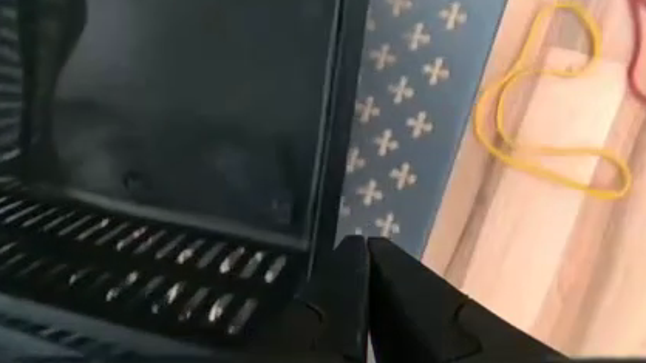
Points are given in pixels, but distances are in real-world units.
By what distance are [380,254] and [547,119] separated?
0.675 ft

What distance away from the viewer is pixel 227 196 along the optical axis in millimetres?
185

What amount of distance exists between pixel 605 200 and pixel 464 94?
0.540 ft

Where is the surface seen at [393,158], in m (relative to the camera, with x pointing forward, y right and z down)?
(0.151, 0.021, -0.007)

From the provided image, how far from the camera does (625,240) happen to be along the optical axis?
264 millimetres

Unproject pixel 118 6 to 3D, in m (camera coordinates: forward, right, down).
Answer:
(0.187, -0.077, -0.066)

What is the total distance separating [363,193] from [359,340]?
0.09 metres

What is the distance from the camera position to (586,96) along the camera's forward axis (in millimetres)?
258

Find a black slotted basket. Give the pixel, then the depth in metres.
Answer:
(156, 111), 0.189 metres

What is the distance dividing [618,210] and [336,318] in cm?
24.7

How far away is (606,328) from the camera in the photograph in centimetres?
27.2

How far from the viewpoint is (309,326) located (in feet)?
0.22

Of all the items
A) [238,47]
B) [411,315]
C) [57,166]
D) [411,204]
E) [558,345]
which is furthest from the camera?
[558,345]

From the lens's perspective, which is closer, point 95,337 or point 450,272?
point 95,337

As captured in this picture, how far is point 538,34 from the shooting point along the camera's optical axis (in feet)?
0.85

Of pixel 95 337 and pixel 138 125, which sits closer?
pixel 95 337

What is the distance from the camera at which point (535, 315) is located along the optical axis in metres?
0.28

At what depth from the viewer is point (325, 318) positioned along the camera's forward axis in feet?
0.23
